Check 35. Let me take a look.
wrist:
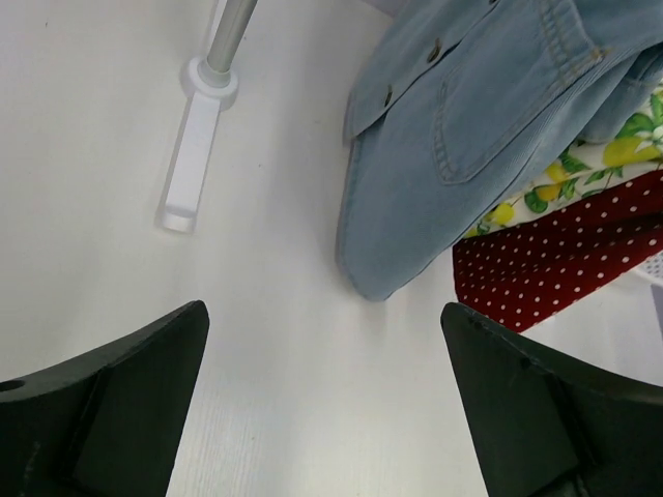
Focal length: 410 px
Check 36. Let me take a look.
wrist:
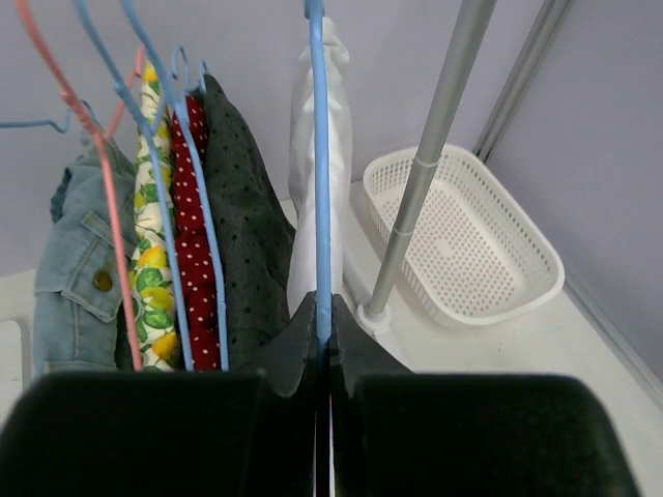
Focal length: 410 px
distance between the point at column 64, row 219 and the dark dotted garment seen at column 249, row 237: 14.7 centimetres
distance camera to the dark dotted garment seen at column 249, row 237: 33.7 centimetres
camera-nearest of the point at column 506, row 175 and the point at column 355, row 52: the point at column 355, row 52
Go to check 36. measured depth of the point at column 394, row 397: 3.4 centimetres
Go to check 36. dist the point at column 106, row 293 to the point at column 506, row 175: 81.3 centimetres
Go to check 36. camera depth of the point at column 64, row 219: 31.9 centimetres
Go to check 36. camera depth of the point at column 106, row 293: 30.8 centimetres
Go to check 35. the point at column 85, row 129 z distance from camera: 37.5 centimetres
